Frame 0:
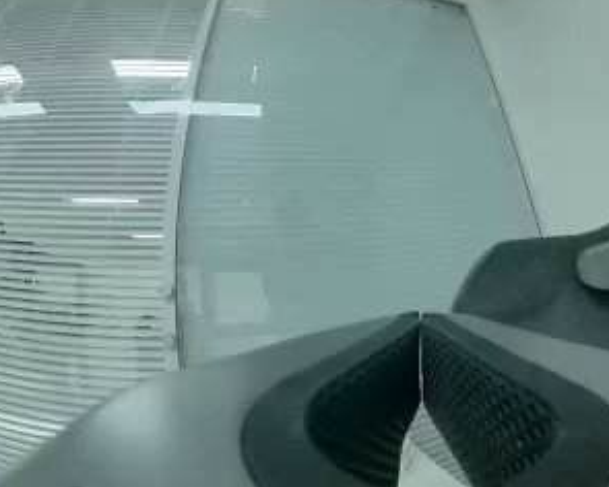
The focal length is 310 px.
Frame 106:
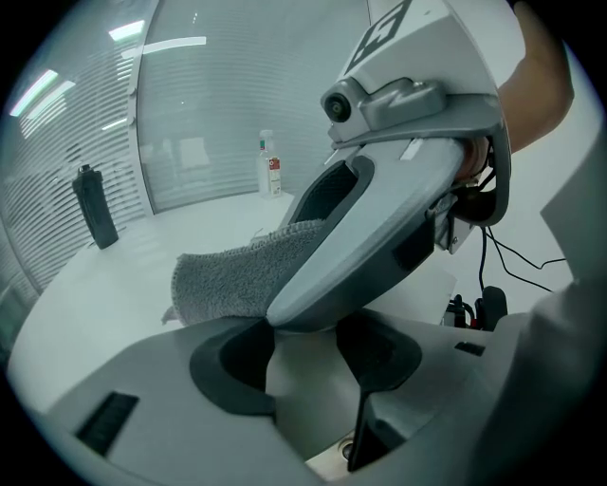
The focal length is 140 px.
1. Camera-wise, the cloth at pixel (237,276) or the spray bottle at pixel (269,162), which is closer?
Closer: the cloth
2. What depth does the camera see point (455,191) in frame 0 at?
Approximately 35.5 in.
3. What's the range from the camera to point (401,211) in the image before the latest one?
Looks like 34.5 in.
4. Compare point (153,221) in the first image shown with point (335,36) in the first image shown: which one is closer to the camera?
Point (153,221) in the first image shown is nearer the lens.
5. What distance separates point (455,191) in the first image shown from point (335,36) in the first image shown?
27.8 in
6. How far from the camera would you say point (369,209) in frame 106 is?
Roughly 1.9 in.
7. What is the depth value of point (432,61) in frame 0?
39.0 in from the camera.
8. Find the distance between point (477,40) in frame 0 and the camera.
It's roughly 40.9 in from the lens.
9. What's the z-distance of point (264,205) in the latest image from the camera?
Approximately 15.5 in.
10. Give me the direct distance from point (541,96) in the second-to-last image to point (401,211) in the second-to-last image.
Close to 32.8 in.
